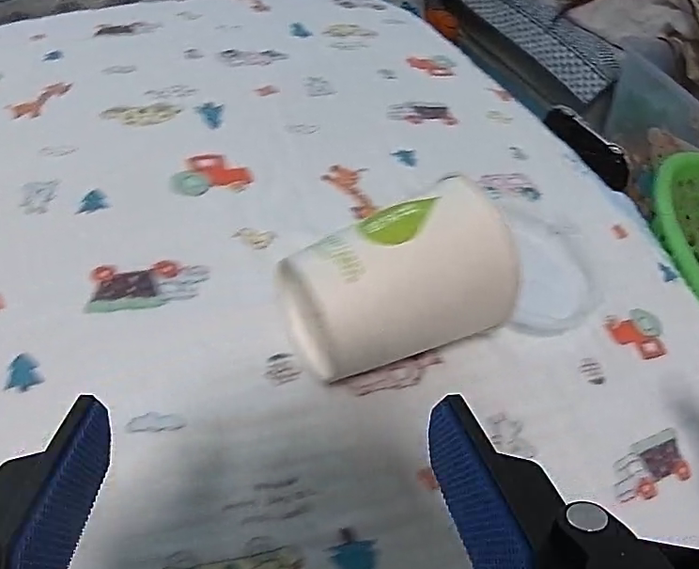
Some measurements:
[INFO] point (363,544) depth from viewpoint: 7.9 in
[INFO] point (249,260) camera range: 11.1 in
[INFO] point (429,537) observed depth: 8.2 in
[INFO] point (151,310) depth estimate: 9.8 in
